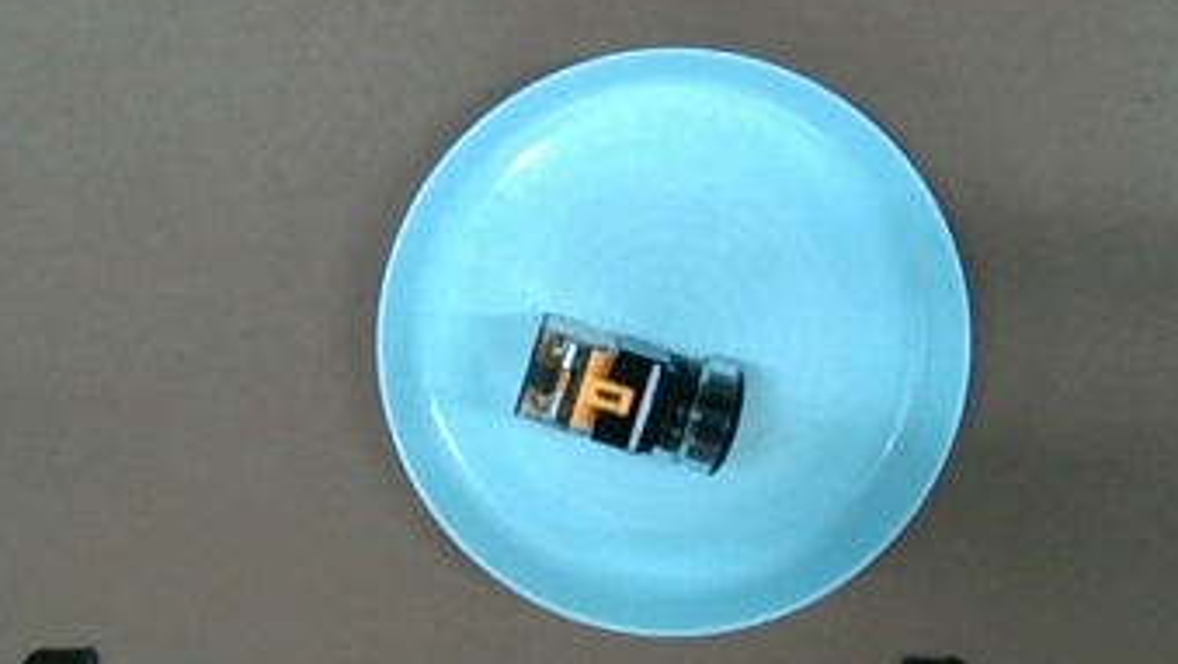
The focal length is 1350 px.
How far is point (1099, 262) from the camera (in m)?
0.436
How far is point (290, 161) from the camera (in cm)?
43.9
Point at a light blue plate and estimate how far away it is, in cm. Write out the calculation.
Position in the image: (693, 203)
Edges: (380, 342), (967, 342)
Size in the image = 967 - 380 = 587 px
Real size ≈ 18.5 cm
Depth = focal length * real size / size in the image = 1350 * 18.5 / 587 = 42.5 cm
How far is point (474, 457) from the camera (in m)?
0.439
